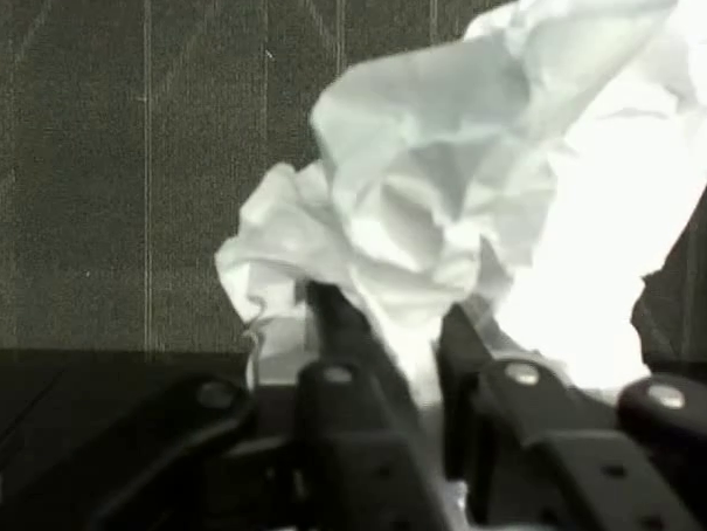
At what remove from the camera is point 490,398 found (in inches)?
5.01

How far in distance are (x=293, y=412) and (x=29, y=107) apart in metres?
0.93

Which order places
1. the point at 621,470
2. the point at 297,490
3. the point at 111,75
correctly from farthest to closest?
1. the point at 111,75
2. the point at 297,490
3. the point at 621,470

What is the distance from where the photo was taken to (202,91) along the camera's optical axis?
3.189 ft

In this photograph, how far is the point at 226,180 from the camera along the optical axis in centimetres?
98.9

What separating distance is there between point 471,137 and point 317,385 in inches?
1.93

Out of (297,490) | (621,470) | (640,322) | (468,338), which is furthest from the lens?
(640,322)

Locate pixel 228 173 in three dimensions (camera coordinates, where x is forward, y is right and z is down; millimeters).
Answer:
(988, -146, -107)

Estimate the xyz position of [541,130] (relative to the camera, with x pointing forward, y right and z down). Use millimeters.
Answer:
(142, 30, -22)

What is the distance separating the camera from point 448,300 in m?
0.15

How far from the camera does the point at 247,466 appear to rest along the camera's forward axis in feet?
0.39

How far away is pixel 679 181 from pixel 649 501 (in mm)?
72

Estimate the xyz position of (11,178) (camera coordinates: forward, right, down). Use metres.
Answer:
(0.964, -0.404, -0.102)

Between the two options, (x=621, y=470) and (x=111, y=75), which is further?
(x=111, y=75)

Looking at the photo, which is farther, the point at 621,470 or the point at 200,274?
the point at 200,274

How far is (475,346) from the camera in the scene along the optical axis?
143 millimetres

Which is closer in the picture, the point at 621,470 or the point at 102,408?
the point at 621,470

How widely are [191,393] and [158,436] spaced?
11 mm

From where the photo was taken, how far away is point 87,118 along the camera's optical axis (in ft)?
3.16

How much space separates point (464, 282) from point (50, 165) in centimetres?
90.6

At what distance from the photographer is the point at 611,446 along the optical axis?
4.27 inches

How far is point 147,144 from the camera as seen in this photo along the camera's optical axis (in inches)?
38.36

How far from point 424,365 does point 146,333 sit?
2.925 feet
